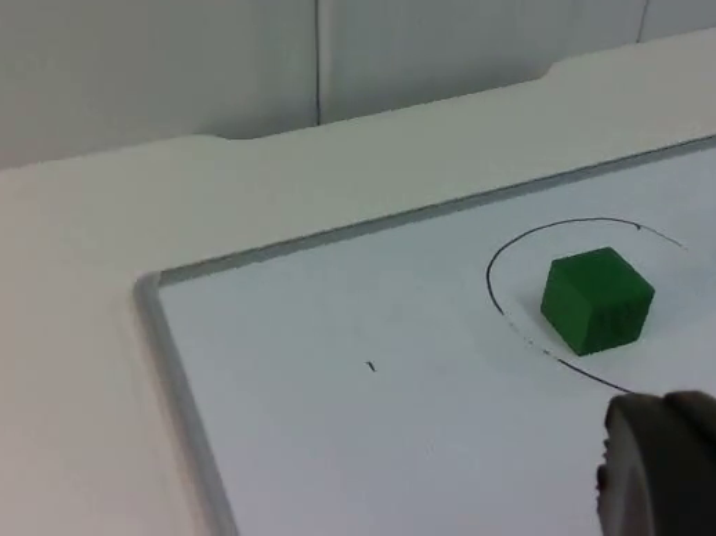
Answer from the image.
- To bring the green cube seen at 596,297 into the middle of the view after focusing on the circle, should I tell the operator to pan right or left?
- left
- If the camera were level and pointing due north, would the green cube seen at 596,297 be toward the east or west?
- east
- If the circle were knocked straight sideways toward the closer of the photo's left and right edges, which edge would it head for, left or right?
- right
